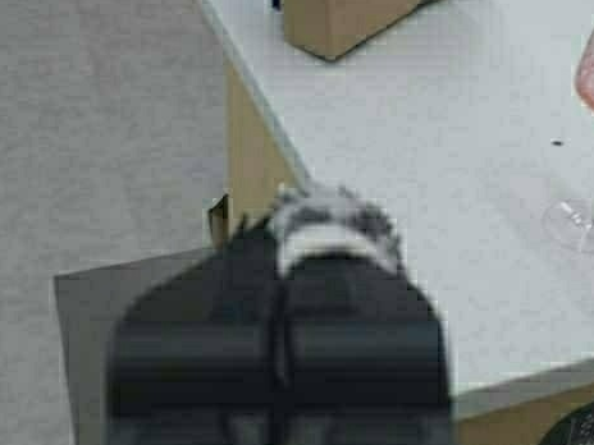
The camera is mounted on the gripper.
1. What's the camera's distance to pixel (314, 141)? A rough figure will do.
0.8 metres.
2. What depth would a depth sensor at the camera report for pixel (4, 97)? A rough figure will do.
Looks like 2.6 metres.
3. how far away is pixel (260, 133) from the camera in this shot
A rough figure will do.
Somewhere near 1.0 metres.
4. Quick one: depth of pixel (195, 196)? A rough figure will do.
I'd estimate 2.2 metres.
